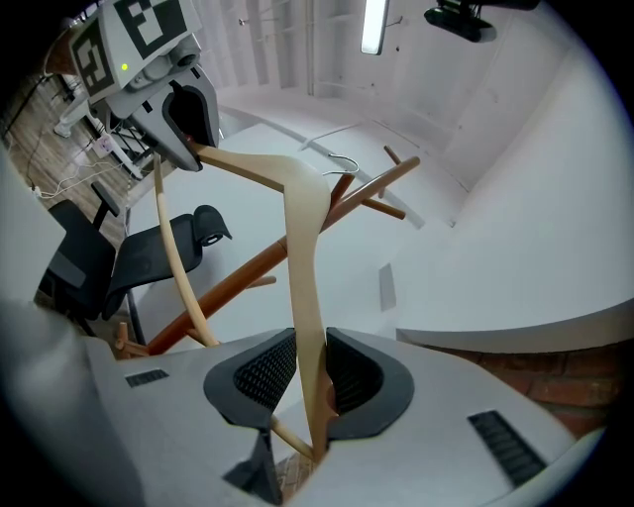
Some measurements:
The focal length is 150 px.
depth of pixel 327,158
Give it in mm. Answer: 1183 mm
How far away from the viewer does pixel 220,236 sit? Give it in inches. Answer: 27.1 in
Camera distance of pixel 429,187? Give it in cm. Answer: 102.1 cm
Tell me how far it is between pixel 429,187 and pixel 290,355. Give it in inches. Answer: 57.9 in
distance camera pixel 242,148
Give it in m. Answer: 1.274 m
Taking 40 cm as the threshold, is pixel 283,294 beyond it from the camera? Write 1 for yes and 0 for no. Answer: 1
